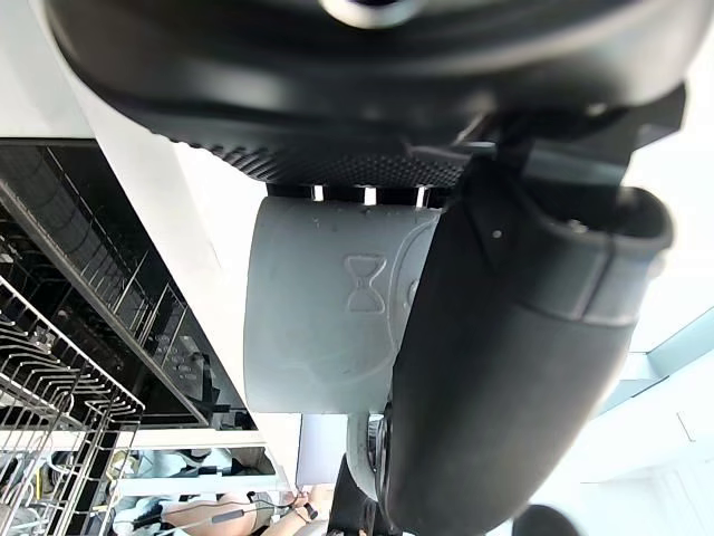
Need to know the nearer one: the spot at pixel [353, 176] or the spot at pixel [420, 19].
Measured from the camera, the closer of the spot at pixel [353, 176] and the spot at pixel [420, 19] is the spot at pixel [420, 19].

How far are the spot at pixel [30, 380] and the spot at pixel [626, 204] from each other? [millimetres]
The actual distance between the spot at pixel [30, 380] and the spot at pixel [626, 204] is close to 699 mm.

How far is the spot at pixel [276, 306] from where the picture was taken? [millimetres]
The camera's distance to the spot at pixel [276, 306] comes out to 81 mm.

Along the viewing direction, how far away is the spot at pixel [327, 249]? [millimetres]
Along the camera's viewing axis, the spot at pixel [327, 249] is 82 mm out.

